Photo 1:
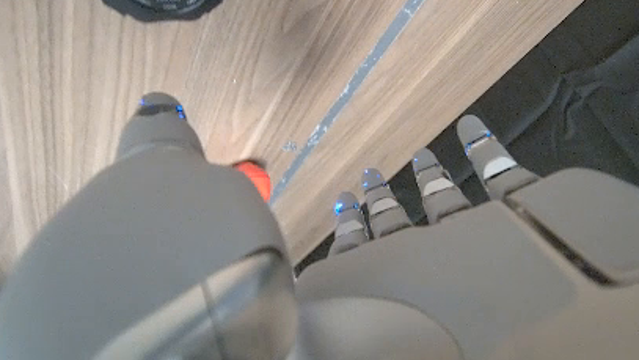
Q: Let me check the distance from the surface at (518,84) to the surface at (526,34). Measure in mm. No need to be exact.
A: Around 68 mm, point to point.
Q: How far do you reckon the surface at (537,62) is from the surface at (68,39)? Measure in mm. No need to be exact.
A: Just about 484 mm.
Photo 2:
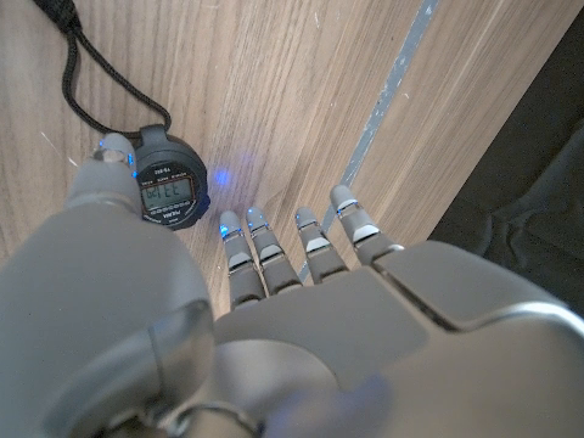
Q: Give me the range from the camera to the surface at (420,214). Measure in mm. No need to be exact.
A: The surface at (420,214) sits about 436 mm away.
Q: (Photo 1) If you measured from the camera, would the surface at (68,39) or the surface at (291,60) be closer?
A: Going with the surface at (68,39).
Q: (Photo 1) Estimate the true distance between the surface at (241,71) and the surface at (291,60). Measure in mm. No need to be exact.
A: About 41 mm apart.
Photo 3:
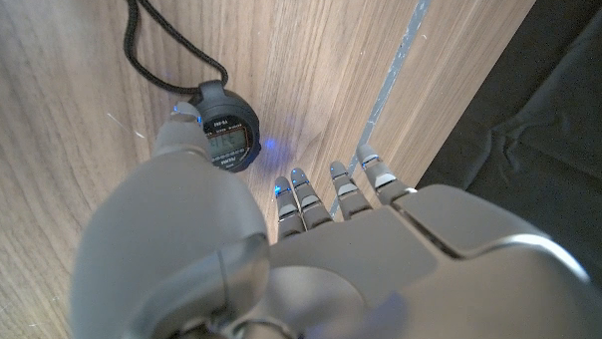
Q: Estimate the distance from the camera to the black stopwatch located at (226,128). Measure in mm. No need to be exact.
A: 141 mm.
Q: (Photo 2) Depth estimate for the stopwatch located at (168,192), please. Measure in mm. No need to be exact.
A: It's about 174 mm away.
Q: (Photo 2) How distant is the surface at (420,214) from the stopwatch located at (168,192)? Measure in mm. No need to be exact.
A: Roughly 377 mm.
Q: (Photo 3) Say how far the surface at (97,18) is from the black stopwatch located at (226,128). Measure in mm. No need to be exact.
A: 78 mm
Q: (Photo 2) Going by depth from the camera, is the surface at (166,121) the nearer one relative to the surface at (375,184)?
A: Yes.
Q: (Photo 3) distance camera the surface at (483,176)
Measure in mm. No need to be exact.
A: It's about 396 mm away.
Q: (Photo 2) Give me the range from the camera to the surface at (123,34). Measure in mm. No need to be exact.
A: Approximately 135 mm.
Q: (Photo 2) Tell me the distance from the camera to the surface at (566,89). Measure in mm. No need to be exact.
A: It's roughly 390 mm from the lens.
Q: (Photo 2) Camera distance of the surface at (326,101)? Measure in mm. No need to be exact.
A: 235 mm, roughly.
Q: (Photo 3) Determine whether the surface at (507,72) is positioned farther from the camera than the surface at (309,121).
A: Yes.
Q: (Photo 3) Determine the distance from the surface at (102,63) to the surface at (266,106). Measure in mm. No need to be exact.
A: About 106 mm.
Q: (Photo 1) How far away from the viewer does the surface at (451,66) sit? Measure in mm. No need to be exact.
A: I'd estimate 385 mm.
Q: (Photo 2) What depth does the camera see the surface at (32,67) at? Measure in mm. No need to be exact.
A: 118 mm, roughly.
